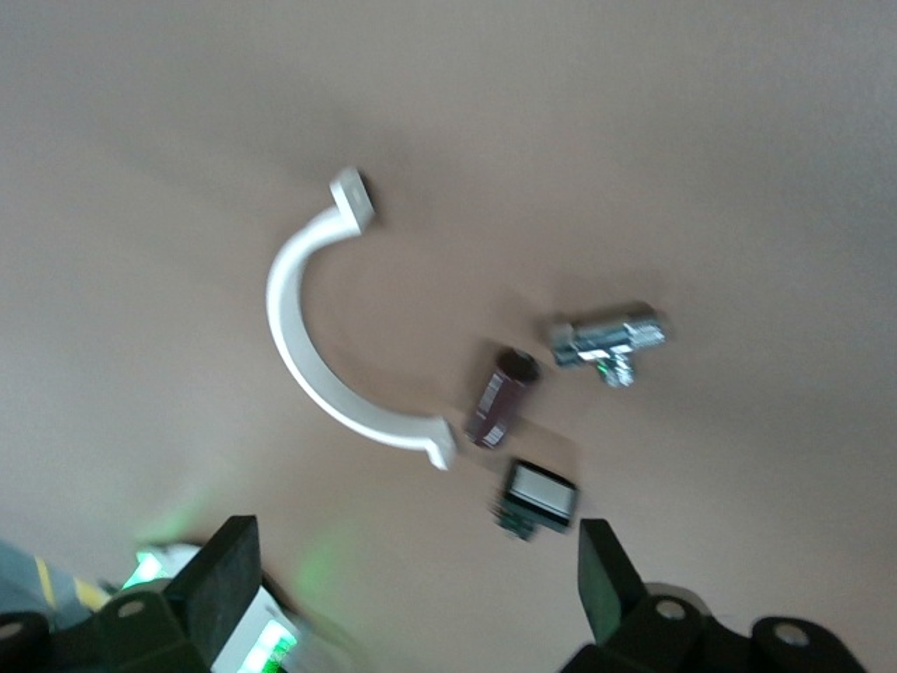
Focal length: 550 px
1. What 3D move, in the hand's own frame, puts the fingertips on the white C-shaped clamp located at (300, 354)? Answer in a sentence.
The fingertips will meet the white C-shaped clamp located at (300, 354) after a gripper-frame move of 9.3 cm to the left, 3.6 cm up and 20.7 cm forward.
